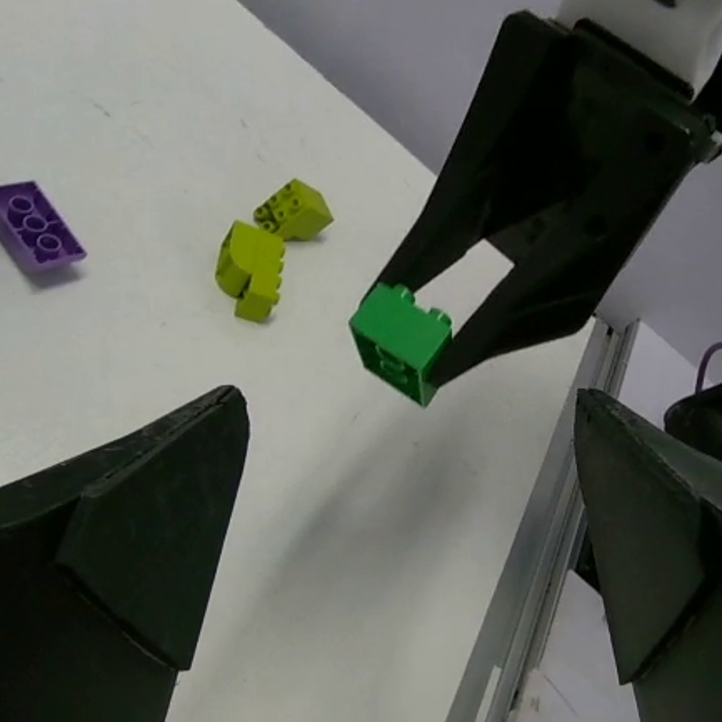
For the purple brick at (30,229) to be kept by the crop, which half of the frame should be trimmed off, right or left? right
A shout from the camera bounces off each object. Which of the green lego at (401,339) or the purple brick at (30,229) sends its echo back quicker? the green lego
If a portrait-mode effect kept the foreground crisp and blurred the background, which of the green lego at (401,339) or the purple brick at (30,229) would end up blurrier? the purple brick
Would shifting the purple brick at (30,229) to the left, in the camera's view, reduce its clearance from the green lego at (401,339)? no
Trimming the image upward from its lower edge, which of the green lego at (401,339) or the purple brick at (30,229) is the first to be trimmed off? the green lego
